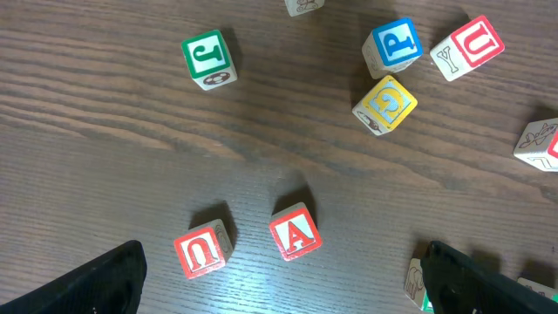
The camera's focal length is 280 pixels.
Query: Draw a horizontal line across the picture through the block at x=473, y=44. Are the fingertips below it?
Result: Yes
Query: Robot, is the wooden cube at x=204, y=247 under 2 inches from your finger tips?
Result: No
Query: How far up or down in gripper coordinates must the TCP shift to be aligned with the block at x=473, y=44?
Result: 2.2 inches up
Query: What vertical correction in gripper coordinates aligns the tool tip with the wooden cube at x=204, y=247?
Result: 2.8 inches down
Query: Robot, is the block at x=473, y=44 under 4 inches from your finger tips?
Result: No
